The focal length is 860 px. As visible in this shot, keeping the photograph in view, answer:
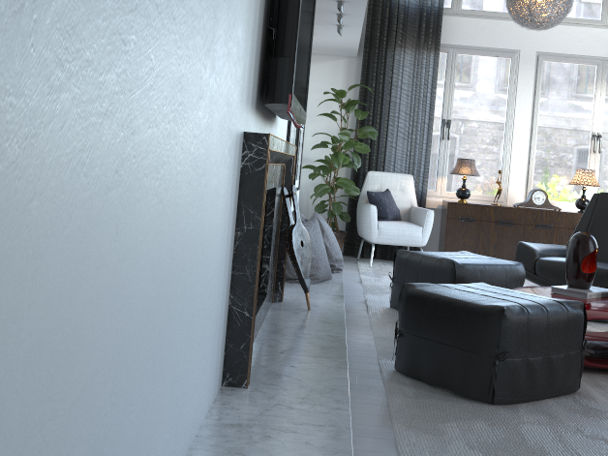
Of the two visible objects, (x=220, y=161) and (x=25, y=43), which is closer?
(x=25, y=43)

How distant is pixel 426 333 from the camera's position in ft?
11.4

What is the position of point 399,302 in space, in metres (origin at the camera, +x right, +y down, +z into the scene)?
(0.40, 0.31, 3.63)

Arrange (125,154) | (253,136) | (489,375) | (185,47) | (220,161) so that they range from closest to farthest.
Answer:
(125,154)
(185,47)
(220,161)
(253,136)
(489,375)

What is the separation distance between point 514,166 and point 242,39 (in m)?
6.18

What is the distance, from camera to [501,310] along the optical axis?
3.22 meters

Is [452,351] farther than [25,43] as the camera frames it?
Yes

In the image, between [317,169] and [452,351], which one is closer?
[452,351]

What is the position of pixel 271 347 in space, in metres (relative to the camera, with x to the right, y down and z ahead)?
(-0.12, 0.44, 3.21)

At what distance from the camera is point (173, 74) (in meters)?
1.43

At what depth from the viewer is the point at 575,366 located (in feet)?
11.5

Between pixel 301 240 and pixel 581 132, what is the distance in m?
4.86

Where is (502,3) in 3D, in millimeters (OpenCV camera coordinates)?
(1896, -2136, 8014)

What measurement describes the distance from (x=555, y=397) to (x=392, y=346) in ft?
3.04

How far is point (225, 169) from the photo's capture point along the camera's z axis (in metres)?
2.21

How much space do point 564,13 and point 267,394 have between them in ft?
15.8

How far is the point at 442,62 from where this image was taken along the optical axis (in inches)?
318

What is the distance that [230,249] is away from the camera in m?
2.52

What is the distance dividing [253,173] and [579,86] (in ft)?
20.5

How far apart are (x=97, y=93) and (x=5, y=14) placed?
29 centimetres

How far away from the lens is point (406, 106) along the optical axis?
7949 millimetres

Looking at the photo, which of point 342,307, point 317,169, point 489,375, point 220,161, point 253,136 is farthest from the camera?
point 317,169

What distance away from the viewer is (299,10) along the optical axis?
2.78 metres
